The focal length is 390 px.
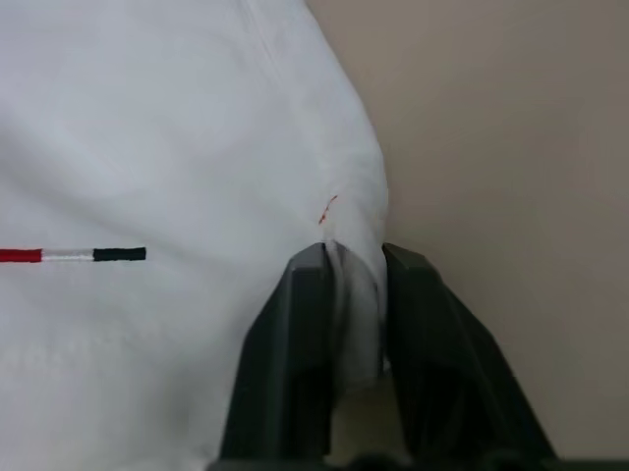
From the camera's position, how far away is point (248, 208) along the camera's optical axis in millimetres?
108

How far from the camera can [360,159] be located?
104mm

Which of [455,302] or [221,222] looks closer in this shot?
[455,302]

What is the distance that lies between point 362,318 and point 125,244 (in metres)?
0.070

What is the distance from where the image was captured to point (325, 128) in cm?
11.1

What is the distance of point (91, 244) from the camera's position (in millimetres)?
107

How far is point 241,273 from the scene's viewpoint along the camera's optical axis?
0.337 feet

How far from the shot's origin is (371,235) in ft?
0.296

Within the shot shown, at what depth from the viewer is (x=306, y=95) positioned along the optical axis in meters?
0.115

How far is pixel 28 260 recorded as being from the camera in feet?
0.346

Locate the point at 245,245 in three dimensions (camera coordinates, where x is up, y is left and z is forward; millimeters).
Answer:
(-2, 19, 105)

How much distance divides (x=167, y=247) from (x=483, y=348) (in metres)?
0.081

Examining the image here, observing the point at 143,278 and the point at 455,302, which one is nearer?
the point at 455,302

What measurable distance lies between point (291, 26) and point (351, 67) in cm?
2.7

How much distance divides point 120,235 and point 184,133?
35 millimetres

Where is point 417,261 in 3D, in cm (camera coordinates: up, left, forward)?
(-0.5, -2.1, 8.0)

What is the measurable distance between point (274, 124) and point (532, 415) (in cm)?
9.5

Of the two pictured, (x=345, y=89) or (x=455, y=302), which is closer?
(x=455, y=302)

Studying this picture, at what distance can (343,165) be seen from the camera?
0.347 feet

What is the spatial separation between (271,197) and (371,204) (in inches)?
1.14

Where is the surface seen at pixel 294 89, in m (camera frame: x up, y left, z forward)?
(0.044, 0.006, 0.116)
